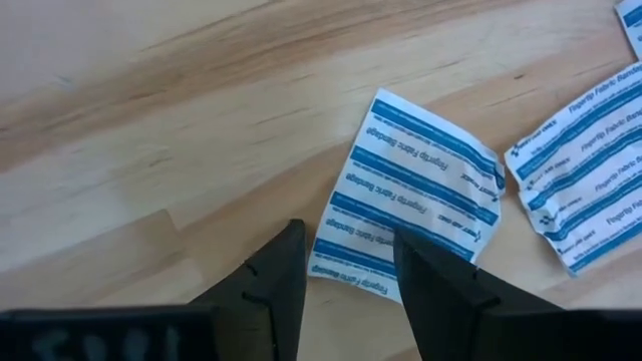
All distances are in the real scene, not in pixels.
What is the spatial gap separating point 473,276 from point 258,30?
8.3cm

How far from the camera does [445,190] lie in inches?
4.26

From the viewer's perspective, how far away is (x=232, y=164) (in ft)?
0.323

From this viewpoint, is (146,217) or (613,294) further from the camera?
(613,294)

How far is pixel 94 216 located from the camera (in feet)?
0.319

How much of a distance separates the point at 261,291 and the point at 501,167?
0.089 m

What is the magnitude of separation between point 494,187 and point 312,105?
0.221ft

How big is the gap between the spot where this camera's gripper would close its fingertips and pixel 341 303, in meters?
0.025

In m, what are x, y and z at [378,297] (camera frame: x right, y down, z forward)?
(0.020, 0.041, 0.117)

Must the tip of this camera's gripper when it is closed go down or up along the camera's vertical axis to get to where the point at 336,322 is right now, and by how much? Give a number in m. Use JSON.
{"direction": "down", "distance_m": 0.031}

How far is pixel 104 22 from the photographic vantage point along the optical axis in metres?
0.085

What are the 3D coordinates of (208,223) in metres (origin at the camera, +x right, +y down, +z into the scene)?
(-0.036, 0.012, 0.102)

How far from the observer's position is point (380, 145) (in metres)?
0.102

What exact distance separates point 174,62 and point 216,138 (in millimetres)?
23

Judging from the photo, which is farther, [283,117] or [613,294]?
[613,294]

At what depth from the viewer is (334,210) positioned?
0.106m

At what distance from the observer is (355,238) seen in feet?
0.356

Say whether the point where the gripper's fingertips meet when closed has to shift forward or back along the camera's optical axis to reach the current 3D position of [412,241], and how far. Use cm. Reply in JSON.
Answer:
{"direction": "back", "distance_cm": 1.7}

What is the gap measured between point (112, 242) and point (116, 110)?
0.133ft

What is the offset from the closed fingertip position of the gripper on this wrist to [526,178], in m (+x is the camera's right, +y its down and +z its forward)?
(0.059, -0.021, 0.000)

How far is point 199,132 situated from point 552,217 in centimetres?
12.3

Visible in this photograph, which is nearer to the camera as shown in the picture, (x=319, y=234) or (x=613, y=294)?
(x=319, y=234)

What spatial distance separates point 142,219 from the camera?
0.099 meters

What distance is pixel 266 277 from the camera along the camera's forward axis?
0.227 feet

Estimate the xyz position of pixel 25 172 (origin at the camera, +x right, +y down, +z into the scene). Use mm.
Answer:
(-85, -3, 92)
